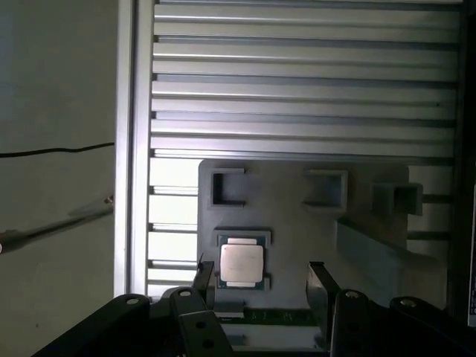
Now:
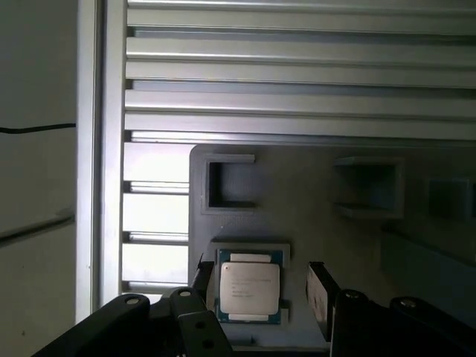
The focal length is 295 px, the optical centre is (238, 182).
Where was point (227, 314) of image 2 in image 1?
[225, 281]
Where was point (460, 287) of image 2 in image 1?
[370, 252]
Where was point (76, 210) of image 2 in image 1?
[115, 208]
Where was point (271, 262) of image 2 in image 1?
[257, 244]
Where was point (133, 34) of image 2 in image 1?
[157, 79]
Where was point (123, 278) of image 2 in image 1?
[149, 257]
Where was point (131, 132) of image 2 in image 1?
[155, 149]
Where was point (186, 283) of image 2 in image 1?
[195, 261]
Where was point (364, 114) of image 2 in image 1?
[325, 137]
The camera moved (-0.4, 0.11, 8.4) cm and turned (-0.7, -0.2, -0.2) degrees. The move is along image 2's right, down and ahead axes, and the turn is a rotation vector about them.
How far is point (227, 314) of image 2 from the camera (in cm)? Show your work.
Match in image 1: (225, 281)
Lens distortion: small
Corrected for the turn = (225, 281) rotated by (0.7, 0.2, 0.2) degrees = (226, 277)
Parallax in y = 277 − 314 = -37 px
Pixels from centre = 277 − 182 = 95 px
Depth = (focal length × move down − pixels from centre × move ahead) ÷ parallax = (295 × 0.11 − 95 × 8.4) ÷ (-37) = (32.45 − 798) ÷ (-37) = -765.55 ÷ (-37) = 20.7 cm
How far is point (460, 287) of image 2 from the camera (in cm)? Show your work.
Match in image 1: (370, 252)
Lens distortion: small
Corrected for the turn = (370, 252) rotated by (0.7, 0.2, 0.2) degrees = (371, 249)
Parallax in x = 371 − 460 = -89 px
Pixels from centre = 371 − 238 = 133 px
Depth = (focal length × move right − pixels from centre × move ahead) ÷ parallax = (295 × (-0.4) − 133 × 8.4) ÷ (-89) = (-118 − 1117.2) ÷ (-89) = -1235.2 ÷ (-89) = 13.9 cm
